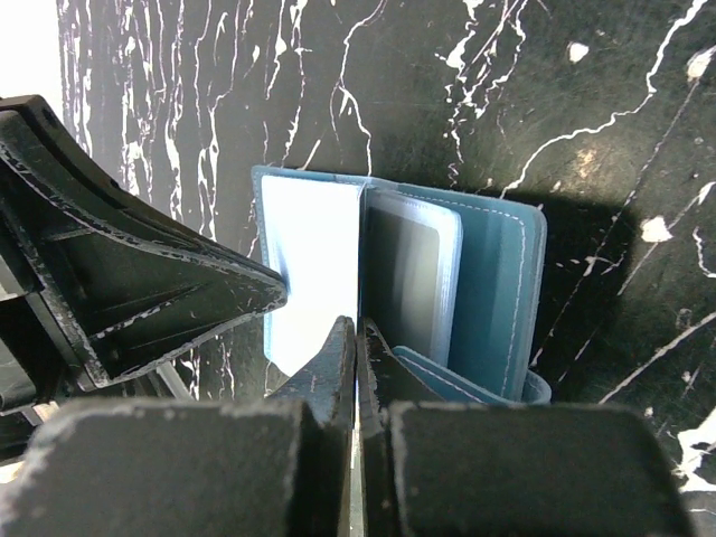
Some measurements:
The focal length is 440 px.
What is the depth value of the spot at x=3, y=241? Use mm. 129 mm.
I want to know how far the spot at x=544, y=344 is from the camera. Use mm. 128 mm.
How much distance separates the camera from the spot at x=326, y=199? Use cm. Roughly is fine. 16 cm.
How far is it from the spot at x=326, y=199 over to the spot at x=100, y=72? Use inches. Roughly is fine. 14 in.
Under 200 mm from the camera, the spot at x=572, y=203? Yes.
